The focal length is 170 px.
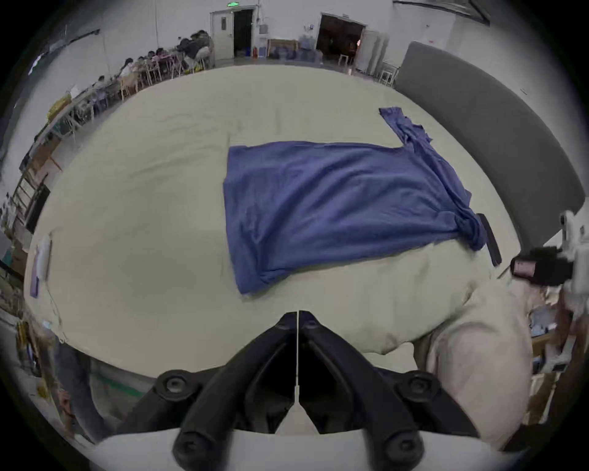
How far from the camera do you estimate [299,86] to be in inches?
19.80

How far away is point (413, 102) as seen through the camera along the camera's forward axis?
2.474 feet

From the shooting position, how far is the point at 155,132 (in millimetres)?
308

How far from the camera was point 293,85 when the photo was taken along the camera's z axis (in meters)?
0.50
